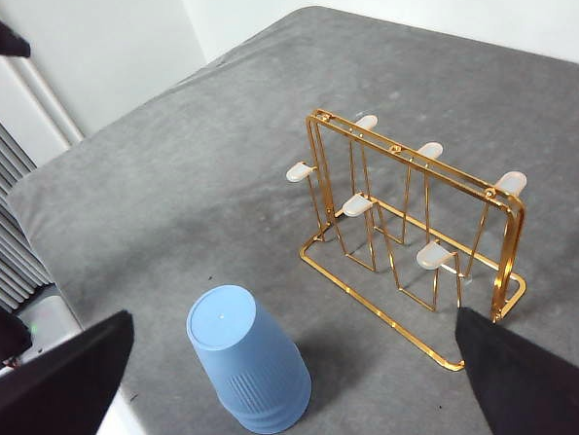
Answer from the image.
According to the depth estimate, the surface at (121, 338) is 11.6 centimeters from the camera.
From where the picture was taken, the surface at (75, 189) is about 78.4 centimeters away.
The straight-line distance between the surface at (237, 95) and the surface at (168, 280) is 42.6 centimeters.
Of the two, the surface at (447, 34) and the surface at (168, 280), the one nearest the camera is the surface at (168, 280).
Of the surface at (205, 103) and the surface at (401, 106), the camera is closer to the surface at (401, 106).
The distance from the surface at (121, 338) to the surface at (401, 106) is 65.1 centimeters.
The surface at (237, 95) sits 85.5 centimeters from the camera.
